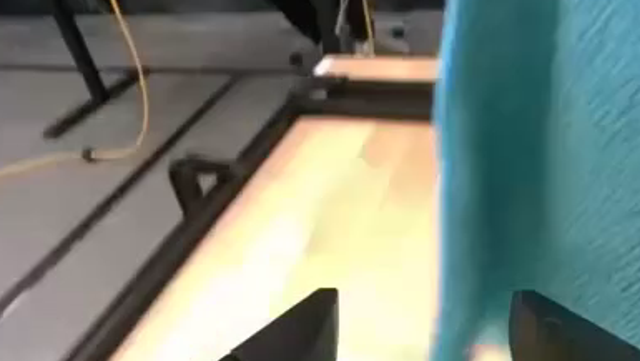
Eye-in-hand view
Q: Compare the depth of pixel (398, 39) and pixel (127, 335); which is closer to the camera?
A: pixel (127, 335)
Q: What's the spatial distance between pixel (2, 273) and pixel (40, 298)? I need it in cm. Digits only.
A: 25
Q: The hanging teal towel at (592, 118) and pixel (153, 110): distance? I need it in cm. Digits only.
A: 289
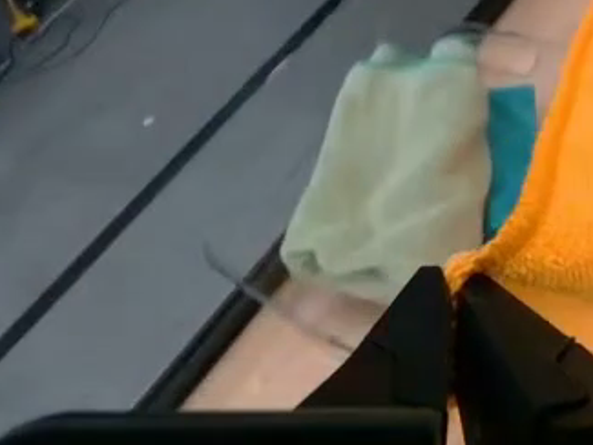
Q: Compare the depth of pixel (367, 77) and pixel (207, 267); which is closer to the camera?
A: pixel (367, 77)
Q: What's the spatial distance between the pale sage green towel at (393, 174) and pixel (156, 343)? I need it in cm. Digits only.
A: 136
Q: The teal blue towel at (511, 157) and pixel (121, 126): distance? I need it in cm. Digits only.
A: 207
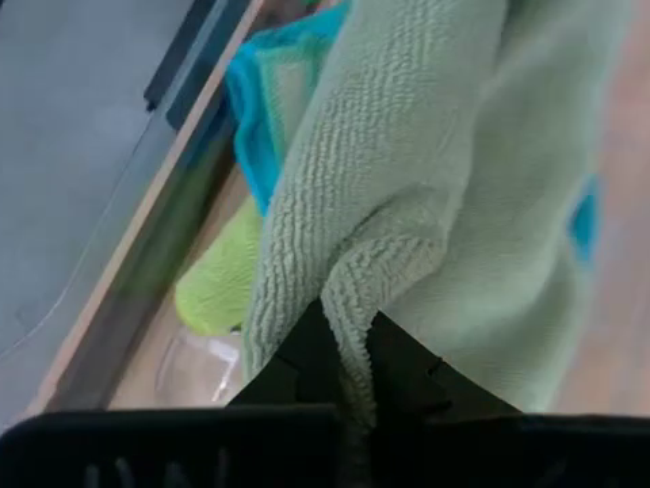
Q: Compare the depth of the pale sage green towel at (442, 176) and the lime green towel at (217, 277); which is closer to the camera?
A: pale sage green towel
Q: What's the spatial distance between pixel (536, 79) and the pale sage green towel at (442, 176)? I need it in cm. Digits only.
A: 5
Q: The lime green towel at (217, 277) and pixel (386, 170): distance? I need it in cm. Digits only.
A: 11
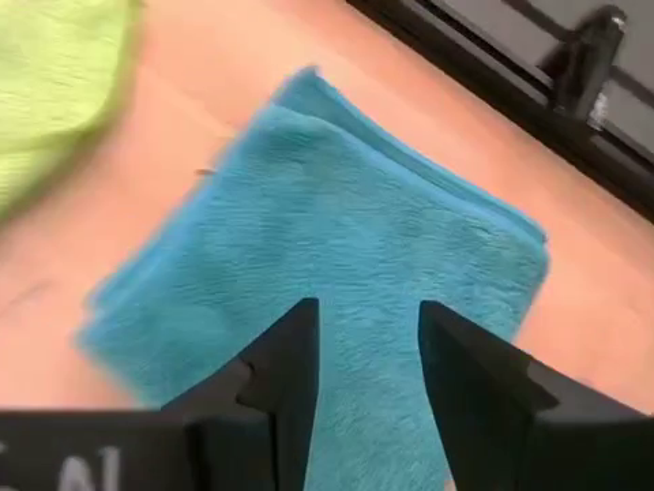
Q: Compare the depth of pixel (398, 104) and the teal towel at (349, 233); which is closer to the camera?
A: teal towel at (349, 233)
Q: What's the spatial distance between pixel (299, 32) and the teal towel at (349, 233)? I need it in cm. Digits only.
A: 11
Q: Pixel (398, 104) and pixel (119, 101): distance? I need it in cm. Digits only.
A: 13
